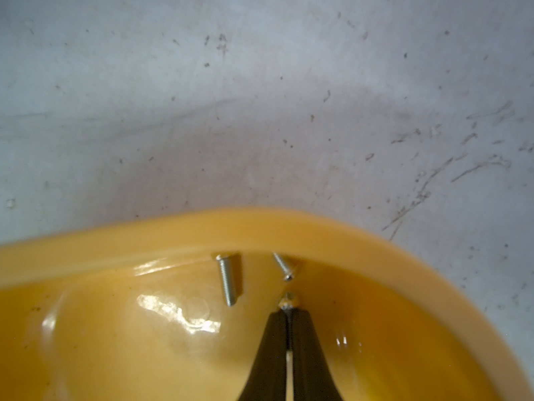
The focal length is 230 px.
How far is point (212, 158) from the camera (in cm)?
9.7
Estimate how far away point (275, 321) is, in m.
0.09
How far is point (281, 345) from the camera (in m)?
0.07
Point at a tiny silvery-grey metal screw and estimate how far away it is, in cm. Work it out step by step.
Pixel: (223, 259)
Edge pixels: (222, 255), (233, 304)
Span in pixels = sqrt((233 - 222)^2 + (304 - 255)^2) = 50 px
Actual span: about 2.1 cm
Distance from the camera = focal length * actual span / span in pixels = 230 * 2.1 / 50 = 9.7 cm
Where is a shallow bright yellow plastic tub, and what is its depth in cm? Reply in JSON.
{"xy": [102, 318], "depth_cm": 9.9}
